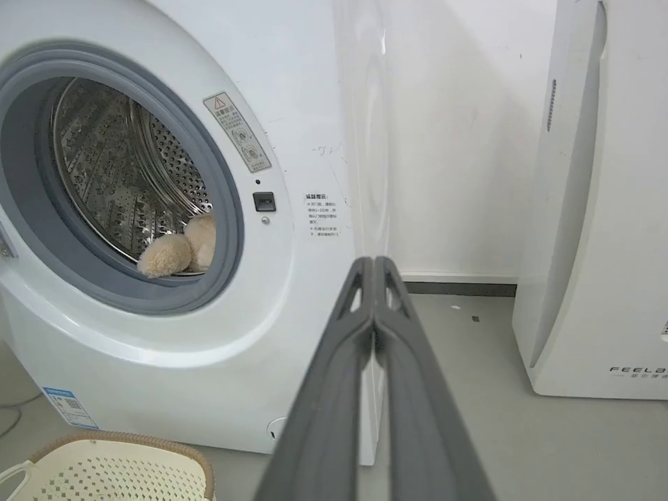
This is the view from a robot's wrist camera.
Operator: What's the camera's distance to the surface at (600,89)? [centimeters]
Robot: 37.9
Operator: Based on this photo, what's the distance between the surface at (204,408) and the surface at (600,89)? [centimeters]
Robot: 71.9
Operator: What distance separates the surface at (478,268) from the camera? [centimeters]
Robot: 89.7
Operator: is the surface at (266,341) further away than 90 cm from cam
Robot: No.
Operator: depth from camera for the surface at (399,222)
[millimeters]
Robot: 894
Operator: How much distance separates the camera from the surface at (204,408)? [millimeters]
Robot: 563
